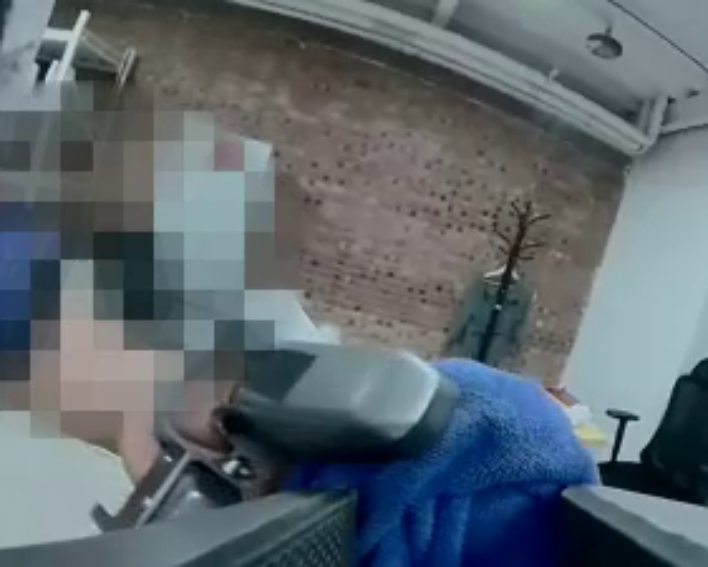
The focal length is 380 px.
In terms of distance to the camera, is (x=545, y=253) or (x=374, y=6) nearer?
(x=374, y=6)

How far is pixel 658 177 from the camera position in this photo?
227.0cm

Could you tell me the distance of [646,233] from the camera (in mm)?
2296

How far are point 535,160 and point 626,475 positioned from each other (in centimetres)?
231.5

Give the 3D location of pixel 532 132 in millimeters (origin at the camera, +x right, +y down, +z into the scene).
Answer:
(1339, -1209, 2643)

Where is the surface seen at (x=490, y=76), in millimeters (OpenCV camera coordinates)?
(898, -1488, 2413)

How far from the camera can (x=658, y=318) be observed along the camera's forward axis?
199.7cm

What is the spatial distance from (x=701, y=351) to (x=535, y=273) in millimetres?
1384

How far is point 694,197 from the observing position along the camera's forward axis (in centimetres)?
189.1

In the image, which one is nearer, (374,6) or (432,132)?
(374,6)

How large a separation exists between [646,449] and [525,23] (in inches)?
111.92

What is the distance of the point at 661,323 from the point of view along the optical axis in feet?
6.436

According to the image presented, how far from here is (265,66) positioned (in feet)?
8.554

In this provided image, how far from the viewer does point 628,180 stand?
8.620 feet

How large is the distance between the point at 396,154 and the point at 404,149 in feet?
0.218

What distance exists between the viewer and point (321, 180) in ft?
8.924

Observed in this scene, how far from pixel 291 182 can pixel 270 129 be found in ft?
1.323

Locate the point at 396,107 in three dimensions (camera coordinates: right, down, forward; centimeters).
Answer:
(26.9, -127.6, 263.8)

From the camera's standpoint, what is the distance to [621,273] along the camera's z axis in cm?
249.9

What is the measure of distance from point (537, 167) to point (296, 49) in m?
2.010

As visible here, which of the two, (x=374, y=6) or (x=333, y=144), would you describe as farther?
(x=333, y=144)
